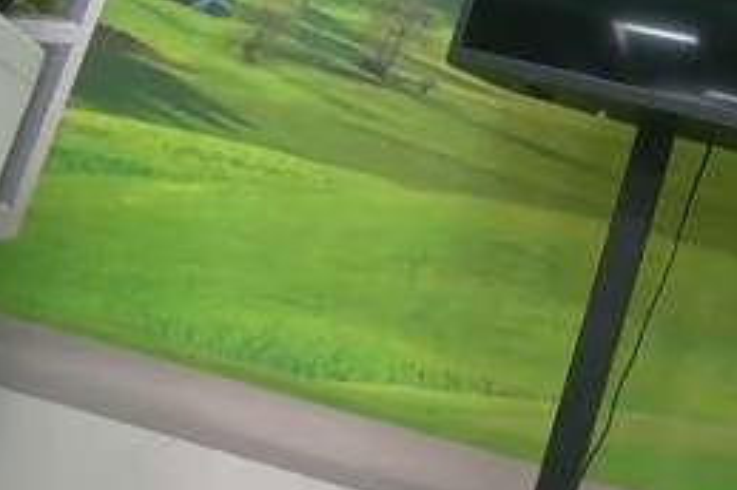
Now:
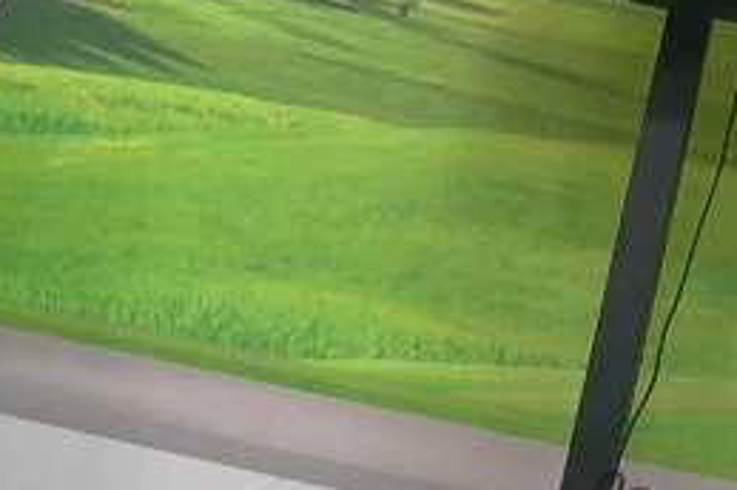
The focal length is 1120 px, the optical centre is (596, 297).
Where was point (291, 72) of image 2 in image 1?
[327, 136]
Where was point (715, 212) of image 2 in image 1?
[671, 279]
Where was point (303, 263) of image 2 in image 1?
[331, 300]
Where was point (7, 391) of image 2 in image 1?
[84, 391]
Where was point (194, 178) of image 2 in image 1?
[244, 222]
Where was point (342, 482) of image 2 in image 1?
[357, 485]
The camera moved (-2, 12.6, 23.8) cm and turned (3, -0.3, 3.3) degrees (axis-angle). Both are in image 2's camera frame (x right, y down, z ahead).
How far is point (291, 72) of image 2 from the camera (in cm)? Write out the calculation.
Same point in image 1: (327, 136)
Lens distortion: small
With the camera's turn undone = (327, 136) rotated by (-3, 0.3, -3.3) degrees = (328, 211)
Disparity in y = 211 - 72 = 139 px
Pixels from centre = 211 - 297 = -86 px
Depth = (focal length * move down - pixels from centre * move ahead) / disparity = (1120 * 12.6 - (-86) * 23.8) / 139 = (14112 - (-2046.8)) / 139 = 16158.8 / 139 = 116.3 cm
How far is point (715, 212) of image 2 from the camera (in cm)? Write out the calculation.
Same point in image 1: (671, 279)
Lens distortion: small
With the camera's turn undone = (671, 279) rotated by (-3, 0.3, -3.3) degrees = (677, 333)
Disparity in y = 333 - 212 = 121 px
Pixels from centre = 333 - 297 = 36 px
Depth = (focal length * move down - pixels from centre * move ahead) / disparity = (1120 * 12.6 - 36 * 23.8) / 121 = (14112 - 856.8) / 121 = 13255.2 / 121 = 109.5 cm
